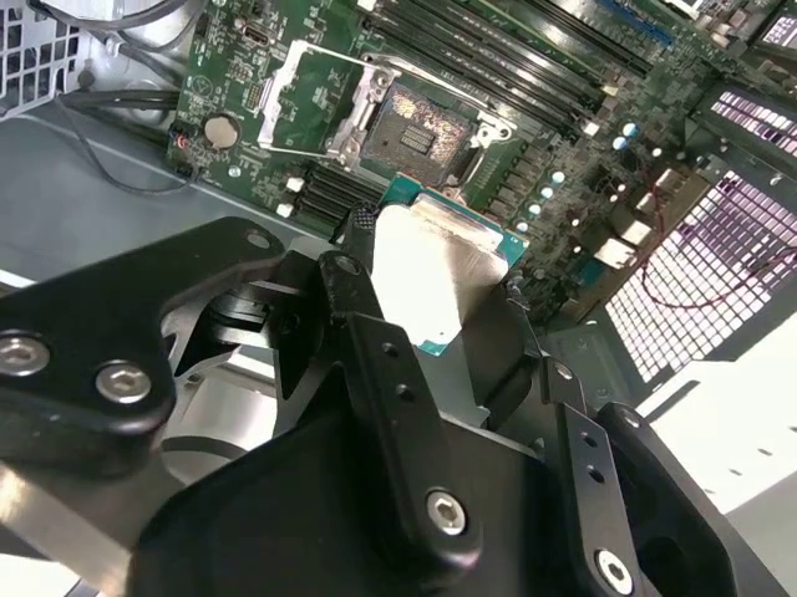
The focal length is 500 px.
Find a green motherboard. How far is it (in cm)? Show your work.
Pixel: (538, 112)
Opposite edges: (172, 161), (683, 161)
Span in pixels = 683 − 172 = 511 px
Actual span ≈ 32.9 cm
Depth = focal length × actual span ÷ span in pixels = 500 × 32.9 ÷ 511 = 32.2 cm
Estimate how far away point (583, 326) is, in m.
0.338
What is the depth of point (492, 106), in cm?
29.9
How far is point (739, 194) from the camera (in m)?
0.272
